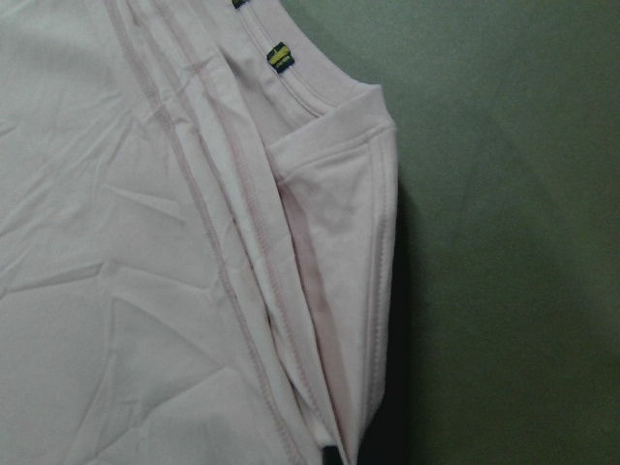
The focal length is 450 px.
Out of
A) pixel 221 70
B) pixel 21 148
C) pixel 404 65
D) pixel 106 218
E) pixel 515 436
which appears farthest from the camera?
pixel 21 148

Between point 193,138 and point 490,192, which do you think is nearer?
point 490,192

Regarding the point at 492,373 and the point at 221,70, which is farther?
the point at 221,70

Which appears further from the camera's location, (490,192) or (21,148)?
(21,148)

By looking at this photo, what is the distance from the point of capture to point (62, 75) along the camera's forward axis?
1.145 ft

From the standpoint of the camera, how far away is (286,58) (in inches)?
11.45

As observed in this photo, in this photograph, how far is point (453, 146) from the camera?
0.254 m

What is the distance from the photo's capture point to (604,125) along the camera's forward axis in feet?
0.764

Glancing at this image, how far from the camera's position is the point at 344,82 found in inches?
10.92

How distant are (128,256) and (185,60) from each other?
14.3 centimetres

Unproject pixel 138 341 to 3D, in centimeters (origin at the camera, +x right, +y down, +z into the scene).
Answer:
(-11.9, 7.6, 30.8)

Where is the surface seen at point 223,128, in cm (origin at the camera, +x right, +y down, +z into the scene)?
(-5.9, -6.8, 29.8)

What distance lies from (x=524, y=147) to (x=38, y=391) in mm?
373

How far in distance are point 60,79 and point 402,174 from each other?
0.911 ft

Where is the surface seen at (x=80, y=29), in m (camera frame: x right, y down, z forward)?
(-0.179, -0.157, 0.347)

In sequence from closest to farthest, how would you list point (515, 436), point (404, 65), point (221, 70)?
1. point (515, 436)
2. point (404, 65)
3. point (221, 70)

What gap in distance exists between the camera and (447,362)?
0.810 ft

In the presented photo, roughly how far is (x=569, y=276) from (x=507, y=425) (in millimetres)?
85

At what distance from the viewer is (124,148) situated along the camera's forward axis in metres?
0.324

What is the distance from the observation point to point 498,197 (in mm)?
245

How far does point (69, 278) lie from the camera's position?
33.4 cm

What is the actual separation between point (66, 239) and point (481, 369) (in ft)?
0.984

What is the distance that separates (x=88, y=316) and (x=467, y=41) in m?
0.311
